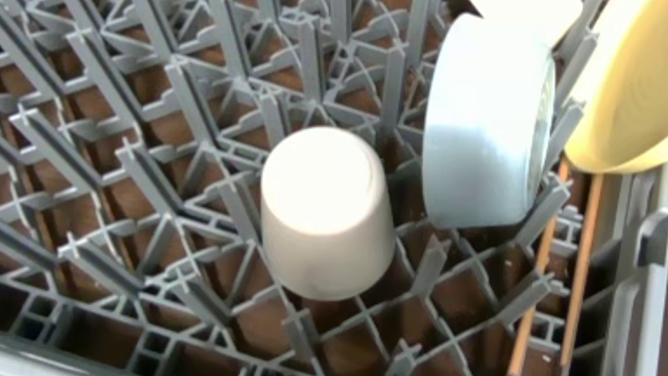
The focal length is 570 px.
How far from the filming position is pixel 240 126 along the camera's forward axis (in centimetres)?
38.5

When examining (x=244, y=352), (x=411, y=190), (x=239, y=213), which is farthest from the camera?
(x=411, y=190)

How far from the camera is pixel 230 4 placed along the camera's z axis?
34.5cm

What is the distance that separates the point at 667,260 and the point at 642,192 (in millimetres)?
67

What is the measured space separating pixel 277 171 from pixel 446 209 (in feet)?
0.28

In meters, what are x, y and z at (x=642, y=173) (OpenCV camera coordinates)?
(0.180, -0.010, 0.309)

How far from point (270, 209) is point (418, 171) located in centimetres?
13.6

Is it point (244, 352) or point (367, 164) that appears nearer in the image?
point (367, 164)

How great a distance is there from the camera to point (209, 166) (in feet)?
1.26

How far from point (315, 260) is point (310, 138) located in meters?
0.06

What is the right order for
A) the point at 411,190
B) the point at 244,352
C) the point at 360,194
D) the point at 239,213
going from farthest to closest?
1. the point at 411,190
2. the point at 244,352
3. the point at 239,213
4. the point at 360,194

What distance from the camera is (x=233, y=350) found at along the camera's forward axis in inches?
12.77

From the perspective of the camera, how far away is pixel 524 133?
256 millimetres

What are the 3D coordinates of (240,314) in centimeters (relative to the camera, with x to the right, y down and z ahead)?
(-5.4, 7.6, 34.6)

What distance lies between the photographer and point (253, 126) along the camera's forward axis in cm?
38.9

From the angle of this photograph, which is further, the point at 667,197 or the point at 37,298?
the point at 37,298

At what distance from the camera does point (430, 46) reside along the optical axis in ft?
1.38

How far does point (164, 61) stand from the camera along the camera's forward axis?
417mm

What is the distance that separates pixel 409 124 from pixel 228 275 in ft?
0.52

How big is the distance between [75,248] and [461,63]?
19.3 cm

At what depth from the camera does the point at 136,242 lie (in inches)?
14.51

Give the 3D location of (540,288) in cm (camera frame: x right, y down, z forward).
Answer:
(9.9, 4.8, 26.0)

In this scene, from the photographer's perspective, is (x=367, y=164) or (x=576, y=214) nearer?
(x=367, y=164)
